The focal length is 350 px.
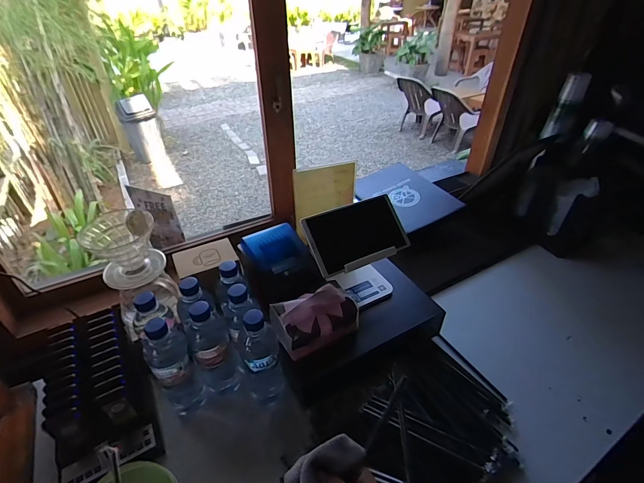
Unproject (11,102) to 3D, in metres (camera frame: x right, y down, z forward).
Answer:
(-1.894, -0.847, 2.104)

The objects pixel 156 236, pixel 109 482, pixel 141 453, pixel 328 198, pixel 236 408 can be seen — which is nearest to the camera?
pixel 109 482

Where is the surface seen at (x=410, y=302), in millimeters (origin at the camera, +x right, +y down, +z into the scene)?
(188, 130, 735)

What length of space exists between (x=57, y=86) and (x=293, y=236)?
7.943 ft

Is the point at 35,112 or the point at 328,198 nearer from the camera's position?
the point at 328,198

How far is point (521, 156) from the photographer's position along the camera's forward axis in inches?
38.00

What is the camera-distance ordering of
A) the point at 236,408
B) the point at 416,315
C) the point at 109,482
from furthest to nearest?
1. the point at 416,315
2. the point at 236,408
3. the point at 109,482

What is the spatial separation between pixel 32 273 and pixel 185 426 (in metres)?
2.20

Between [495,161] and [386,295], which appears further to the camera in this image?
[495,161]

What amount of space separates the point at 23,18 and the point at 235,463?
102.24 inches

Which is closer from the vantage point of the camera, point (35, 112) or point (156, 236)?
point (156, 236)

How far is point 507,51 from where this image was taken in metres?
1.01

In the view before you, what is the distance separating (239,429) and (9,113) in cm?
260.1

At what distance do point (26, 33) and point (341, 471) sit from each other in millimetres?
2742

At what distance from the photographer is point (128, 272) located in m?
0.64

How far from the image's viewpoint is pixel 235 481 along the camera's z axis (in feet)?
1.79

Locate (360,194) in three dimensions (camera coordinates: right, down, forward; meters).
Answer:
(0.124, -0.151, 1.107)

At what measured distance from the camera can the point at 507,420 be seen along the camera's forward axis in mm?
604

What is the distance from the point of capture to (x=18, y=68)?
2024 millimetres

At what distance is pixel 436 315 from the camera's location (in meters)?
0.72

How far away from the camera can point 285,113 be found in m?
0.81

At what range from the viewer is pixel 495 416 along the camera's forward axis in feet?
2.00

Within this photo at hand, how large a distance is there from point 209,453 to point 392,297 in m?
0.45
